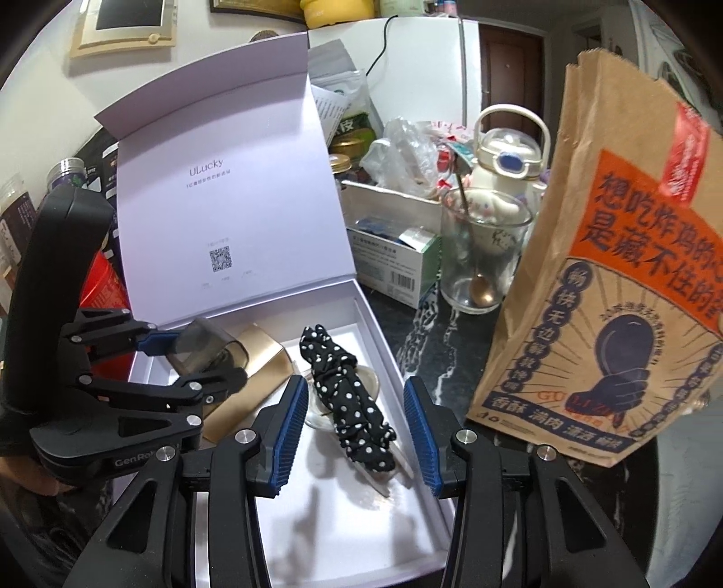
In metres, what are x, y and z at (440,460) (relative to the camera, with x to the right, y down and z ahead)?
(0.024, 0.044, 0.070)

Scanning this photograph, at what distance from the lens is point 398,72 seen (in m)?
0.571

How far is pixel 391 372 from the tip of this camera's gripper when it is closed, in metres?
0.056

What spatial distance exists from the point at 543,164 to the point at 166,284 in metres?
0.416

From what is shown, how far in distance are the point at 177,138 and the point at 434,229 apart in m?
0.272

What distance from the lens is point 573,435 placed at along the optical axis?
0.136 metres

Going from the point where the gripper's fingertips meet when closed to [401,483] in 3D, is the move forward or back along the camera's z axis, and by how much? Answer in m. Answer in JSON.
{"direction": "forward", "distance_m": 0.035}

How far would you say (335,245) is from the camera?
0.759 ft

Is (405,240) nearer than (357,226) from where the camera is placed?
Yes

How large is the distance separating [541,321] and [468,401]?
118 mm

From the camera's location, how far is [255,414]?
21.2cm

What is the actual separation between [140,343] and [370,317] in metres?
0.166

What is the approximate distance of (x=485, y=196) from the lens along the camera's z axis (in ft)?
0.858

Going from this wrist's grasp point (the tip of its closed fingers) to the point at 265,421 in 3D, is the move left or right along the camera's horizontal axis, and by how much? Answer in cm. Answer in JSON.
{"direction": "left", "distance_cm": 3.2}

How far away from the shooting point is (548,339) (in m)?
0.116

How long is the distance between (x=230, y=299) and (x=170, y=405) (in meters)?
0.129

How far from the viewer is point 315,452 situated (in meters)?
0.186

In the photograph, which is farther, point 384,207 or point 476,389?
point 384,207

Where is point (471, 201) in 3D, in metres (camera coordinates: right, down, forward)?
(0.122, -0.114, 0.260)

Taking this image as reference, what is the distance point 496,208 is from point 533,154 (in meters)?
0.087

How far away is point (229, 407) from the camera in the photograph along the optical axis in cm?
18.9

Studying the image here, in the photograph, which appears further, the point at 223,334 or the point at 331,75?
the point at 331,75

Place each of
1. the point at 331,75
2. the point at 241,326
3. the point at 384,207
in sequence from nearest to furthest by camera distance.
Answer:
the point at 241,326 < the point at 384,207 < the point at 331,75

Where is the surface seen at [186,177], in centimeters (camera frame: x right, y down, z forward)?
(-15.6, -12.1, 20.1)

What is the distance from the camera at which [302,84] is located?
0.206m

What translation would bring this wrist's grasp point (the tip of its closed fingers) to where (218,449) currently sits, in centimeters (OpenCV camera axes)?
(-4.2, 0.5, -6.1)

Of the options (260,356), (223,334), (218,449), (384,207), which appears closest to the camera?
(218,449)
